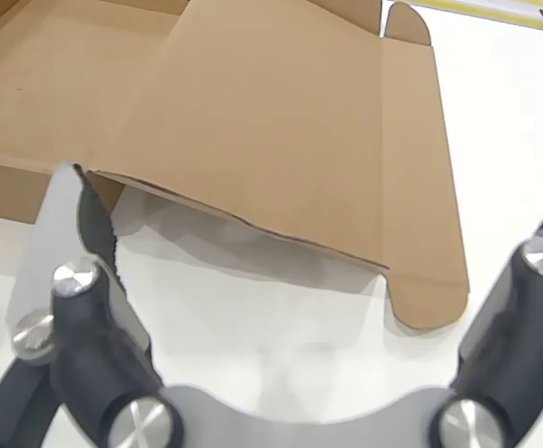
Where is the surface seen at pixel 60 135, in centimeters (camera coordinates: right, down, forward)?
(-17.3, -7.2, 36.3)

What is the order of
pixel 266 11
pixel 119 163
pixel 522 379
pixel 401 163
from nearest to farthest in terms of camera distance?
1. pixel 522 379
2. pixel 119 163
3. pixel 401 163
4. pixel 266 11

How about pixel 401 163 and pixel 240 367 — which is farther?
pixel 401 163

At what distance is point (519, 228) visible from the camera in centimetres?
35.1

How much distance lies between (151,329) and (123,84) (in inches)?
9.05

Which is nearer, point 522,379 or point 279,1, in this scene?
point 522,379

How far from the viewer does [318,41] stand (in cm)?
41.8

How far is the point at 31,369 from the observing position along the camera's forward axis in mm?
90

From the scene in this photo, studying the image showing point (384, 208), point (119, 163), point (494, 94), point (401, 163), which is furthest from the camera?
point (494, 94)

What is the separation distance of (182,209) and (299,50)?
7.43 inches

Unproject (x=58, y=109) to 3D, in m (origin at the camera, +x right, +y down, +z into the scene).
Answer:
(-0.183, -0.098, 0.377)

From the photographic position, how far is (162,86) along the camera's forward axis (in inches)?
12.35

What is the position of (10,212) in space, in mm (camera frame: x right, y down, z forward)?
(-178, -8, 313)

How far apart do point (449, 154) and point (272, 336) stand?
0.228 metres

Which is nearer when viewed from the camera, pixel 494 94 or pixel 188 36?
pixel 188 36

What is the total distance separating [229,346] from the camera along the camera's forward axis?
0.945 feet

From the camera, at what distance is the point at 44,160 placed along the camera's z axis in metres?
0.348

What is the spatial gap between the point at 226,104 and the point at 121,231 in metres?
0.119

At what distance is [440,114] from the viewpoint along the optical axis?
1.356ft

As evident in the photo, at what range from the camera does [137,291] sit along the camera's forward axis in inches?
11.89

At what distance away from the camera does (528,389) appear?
0.068m

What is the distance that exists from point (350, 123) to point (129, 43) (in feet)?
0.803

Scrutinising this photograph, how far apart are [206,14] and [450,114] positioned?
260mm
